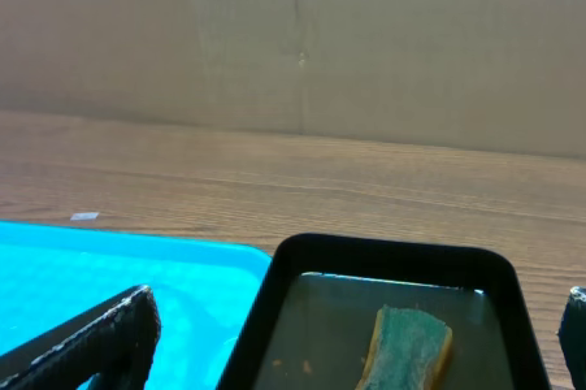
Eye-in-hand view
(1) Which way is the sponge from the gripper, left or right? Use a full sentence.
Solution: Relative to my fingers, the sponge is on my right.
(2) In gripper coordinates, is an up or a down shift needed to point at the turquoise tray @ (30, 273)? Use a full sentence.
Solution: In the gripper's frame, the vertical direction toward the turquoise tray @ (30, 273) is down.
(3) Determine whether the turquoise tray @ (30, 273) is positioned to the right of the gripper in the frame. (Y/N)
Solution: N
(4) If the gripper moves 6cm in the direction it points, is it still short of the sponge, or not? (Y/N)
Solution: Y
